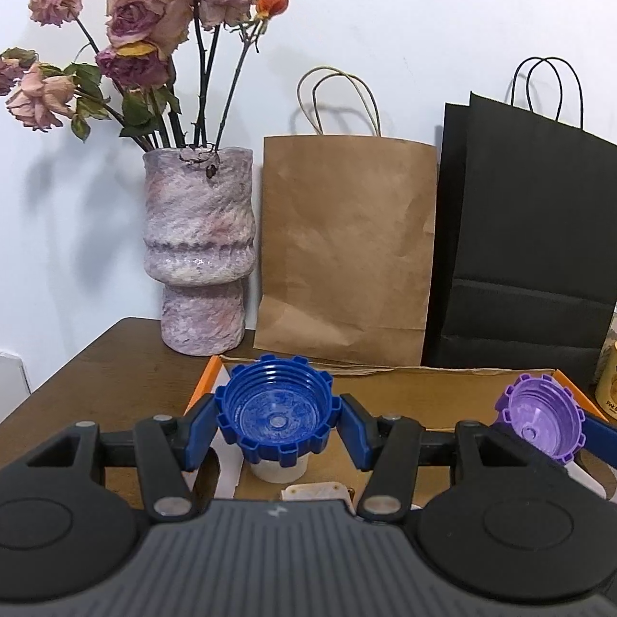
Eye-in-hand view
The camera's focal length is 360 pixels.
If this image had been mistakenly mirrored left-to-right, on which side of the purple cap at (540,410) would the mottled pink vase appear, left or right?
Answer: right
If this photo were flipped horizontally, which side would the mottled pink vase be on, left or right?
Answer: right
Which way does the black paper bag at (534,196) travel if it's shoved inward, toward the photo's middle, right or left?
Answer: left
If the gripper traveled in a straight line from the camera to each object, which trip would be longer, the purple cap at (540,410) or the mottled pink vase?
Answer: the mottled pink vase
